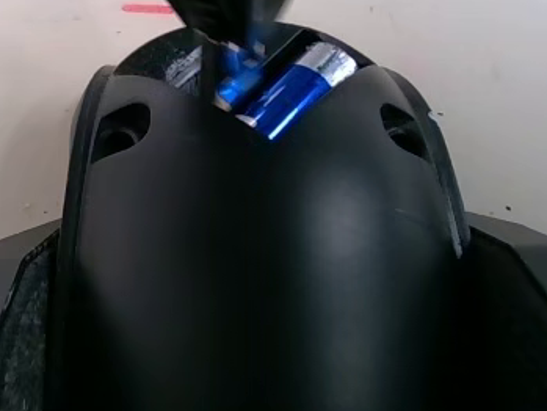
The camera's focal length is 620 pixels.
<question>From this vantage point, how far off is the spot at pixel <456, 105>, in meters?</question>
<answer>Roughly 0.133 meters.</answer>
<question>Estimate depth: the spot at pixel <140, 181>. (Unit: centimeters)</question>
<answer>Roughly 8.4 centimeters.</answer>
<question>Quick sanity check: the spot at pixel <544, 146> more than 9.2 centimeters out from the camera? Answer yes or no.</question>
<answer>Yes.</answer>
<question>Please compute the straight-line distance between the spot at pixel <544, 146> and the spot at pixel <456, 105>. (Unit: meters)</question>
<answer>Roughly 0.019 meters.</answer>
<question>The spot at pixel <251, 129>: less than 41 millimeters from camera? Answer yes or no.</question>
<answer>No.</answer>
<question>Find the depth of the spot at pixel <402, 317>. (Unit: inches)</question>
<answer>Roughly 3.1 inches.</answer>
